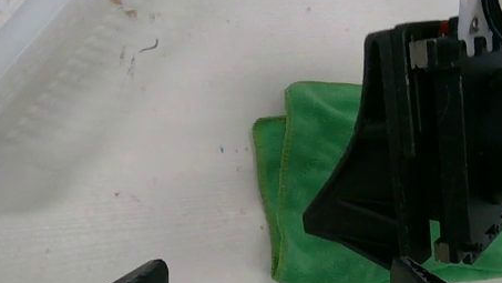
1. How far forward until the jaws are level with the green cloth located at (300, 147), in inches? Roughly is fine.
approx. 6 in
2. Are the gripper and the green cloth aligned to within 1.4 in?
no
